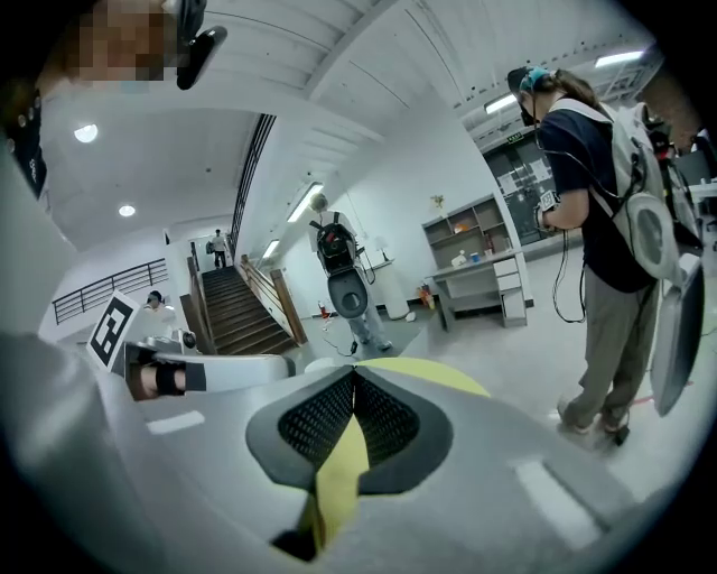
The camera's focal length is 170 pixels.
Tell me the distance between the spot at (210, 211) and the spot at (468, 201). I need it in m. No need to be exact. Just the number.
7.4
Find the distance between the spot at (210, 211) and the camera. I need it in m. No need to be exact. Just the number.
4.7
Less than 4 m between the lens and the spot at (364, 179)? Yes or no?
yes
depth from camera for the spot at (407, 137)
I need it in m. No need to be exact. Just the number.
1.7
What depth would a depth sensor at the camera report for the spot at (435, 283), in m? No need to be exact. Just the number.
1.7
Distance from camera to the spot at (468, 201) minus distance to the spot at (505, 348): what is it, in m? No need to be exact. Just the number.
0.5
